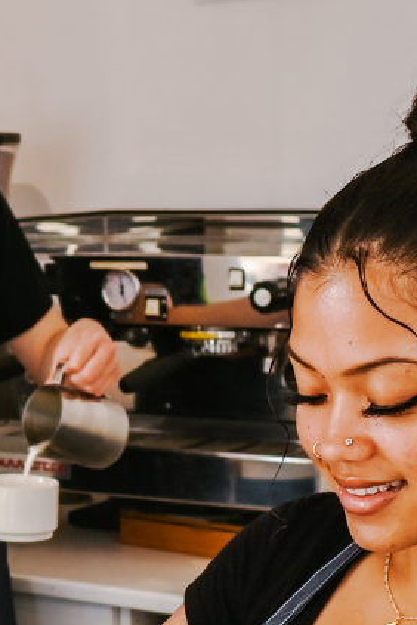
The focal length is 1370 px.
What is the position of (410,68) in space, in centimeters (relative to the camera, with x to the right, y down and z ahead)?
(36, -44, 252)

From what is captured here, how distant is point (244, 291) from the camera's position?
2114 millimetres

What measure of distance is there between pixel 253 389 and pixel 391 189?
118 cm

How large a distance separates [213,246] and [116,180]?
73cm

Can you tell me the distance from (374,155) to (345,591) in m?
1.48

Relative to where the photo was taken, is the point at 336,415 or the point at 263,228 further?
the point at 263,228

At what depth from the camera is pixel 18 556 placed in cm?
224

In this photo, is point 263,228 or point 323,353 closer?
point 323,353

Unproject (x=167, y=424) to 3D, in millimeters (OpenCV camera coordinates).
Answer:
(-68, 188, 2283)

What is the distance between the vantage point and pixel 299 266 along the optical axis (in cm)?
111

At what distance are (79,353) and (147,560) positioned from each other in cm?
38

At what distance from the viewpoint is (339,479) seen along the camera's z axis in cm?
101

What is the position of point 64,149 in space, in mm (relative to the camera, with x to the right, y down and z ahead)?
(-305, -342, 2930)

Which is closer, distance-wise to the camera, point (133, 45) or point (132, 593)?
point (132, 593)

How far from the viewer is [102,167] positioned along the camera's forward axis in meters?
2.88

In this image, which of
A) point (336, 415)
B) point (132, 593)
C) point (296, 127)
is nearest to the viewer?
point (336, 415)

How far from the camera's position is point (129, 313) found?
2.24m

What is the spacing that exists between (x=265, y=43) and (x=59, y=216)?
53 cm

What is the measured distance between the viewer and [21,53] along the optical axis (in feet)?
9.74

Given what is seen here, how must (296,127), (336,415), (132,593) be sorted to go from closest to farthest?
(336,415)
(132,593)
(296,127)

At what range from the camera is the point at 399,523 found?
1012 mm

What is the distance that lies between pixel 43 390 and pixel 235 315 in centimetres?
32

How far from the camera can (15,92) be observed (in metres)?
2.98
